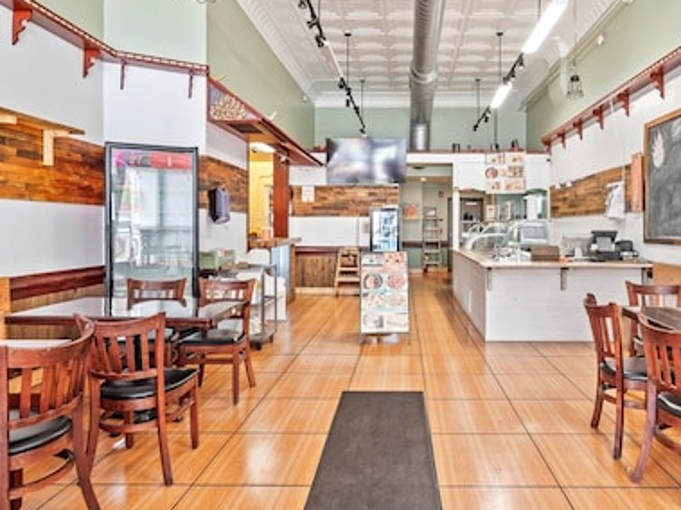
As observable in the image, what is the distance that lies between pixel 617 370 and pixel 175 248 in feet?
14.9

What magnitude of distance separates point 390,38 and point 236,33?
3.28 metres

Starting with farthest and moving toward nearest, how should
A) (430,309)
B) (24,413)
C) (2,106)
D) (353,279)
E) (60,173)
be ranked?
(353,279) > (430,309) > (60,173) > (2,106) > (24,413)

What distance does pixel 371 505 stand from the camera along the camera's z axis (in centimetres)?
269

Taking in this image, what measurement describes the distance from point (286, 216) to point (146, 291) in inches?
245

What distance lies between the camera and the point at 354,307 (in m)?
8.97

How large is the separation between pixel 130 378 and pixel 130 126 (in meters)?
3.56

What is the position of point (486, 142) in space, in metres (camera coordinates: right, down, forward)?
(4.09, -3.14, 12.77)

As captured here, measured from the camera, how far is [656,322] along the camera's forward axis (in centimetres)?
313

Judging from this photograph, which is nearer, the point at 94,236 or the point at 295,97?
the point at 94,236

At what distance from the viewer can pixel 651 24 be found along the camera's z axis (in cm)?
551

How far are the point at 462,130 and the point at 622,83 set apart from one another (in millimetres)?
6700

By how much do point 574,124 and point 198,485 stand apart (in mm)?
7886

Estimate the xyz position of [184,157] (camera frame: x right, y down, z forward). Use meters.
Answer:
(-1.65, -1.09, 5.45)

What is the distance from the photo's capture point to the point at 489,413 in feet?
12.4

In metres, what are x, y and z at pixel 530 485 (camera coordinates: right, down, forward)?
(1.12, 1.33, 2.75)

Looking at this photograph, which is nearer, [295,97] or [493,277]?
[493,277]

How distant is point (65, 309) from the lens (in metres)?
4.88

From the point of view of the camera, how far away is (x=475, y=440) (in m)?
3.34

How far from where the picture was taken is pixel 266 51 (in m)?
8.83

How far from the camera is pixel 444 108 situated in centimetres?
1288

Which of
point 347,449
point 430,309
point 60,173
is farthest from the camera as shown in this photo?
point 430,309
